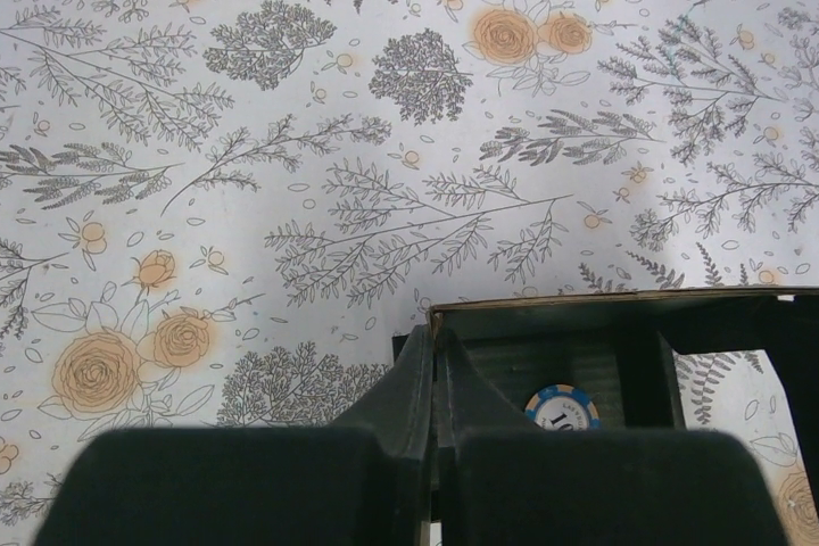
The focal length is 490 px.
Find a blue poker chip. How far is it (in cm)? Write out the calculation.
Pixel: (560, 408)
Edges: (526, 407), (595, 407)
Span in pixels = 595 - 526 = 69 px
Physical span ≈ 3.5 cm
Depth = focal length * physical span / span in pixels = 490 * 3.5 / 69 = 24.9 cm
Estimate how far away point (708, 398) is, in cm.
25.9
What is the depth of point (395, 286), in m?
0.256
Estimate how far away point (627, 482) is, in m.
0.032
